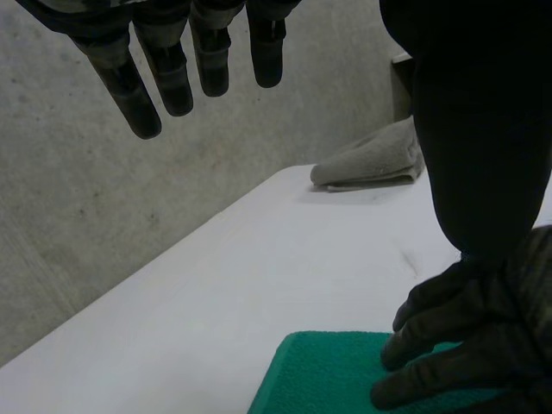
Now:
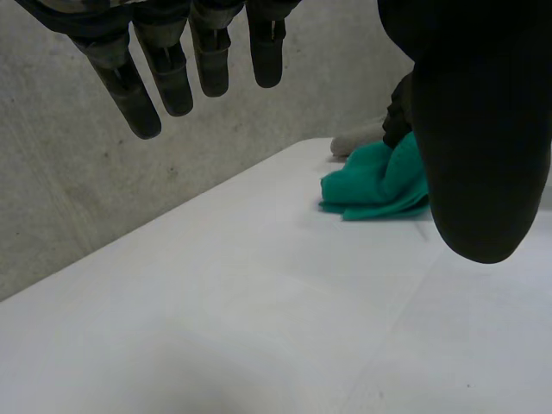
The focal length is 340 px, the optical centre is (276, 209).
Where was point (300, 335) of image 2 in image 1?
hidden
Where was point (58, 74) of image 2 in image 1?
[24, 136]
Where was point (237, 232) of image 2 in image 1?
[224, 279]
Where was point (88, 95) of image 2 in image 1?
[58, 153]
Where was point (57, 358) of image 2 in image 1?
out of view
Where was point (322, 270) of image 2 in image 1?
[313, 317]
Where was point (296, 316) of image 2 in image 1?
hidden
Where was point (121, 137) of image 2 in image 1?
[95, 190]
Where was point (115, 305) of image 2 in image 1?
[99, 378]
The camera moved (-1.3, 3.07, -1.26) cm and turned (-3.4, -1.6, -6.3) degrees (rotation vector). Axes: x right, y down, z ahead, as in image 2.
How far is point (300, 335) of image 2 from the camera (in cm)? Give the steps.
Match in image 1: hidden, so can't triangulate
Depth ~ 30.7 cm
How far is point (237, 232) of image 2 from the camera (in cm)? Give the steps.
Match in image 1: (224, 279)
Lens distortion: small
With the camera's turn undone = (224, 279) rotated by (3.4, 1.6, 6.3) degrees = (228, 252)
Shift in y = 252 - 232 = 20 px
Pixels from centre = 252 - 209 = 43 px
Depth = (focal length * move down - pixels from centre * move ahead) / shift = (340 * 3.07 - 43 * (-1.26)) / 20 = (1043.8 - (-54.18)) / 20 = 1097.98 / 20 = 54.9 cm
